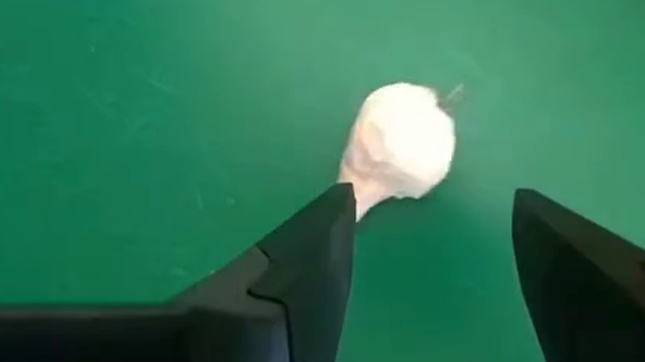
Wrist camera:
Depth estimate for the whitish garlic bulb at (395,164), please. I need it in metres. 0.168 m
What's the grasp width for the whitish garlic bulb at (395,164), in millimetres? 44 mm
